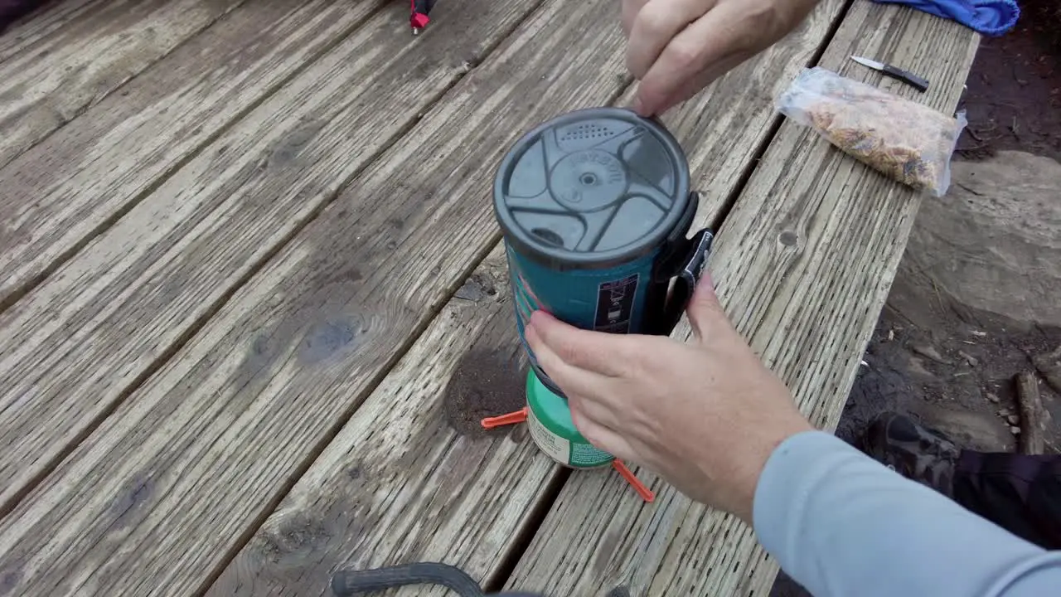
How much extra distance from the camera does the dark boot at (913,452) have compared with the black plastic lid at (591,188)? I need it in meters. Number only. 0.463
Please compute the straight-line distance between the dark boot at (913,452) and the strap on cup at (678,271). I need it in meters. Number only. 0.606
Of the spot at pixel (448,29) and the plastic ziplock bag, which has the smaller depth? plastic ziplock bag
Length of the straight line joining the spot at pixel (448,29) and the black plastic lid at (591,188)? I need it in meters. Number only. 0.509
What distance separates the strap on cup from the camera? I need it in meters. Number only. 0.442
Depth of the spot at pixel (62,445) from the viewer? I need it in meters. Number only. 0.580
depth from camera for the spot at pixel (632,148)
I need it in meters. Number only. 0.459
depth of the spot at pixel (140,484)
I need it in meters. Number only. 0.563
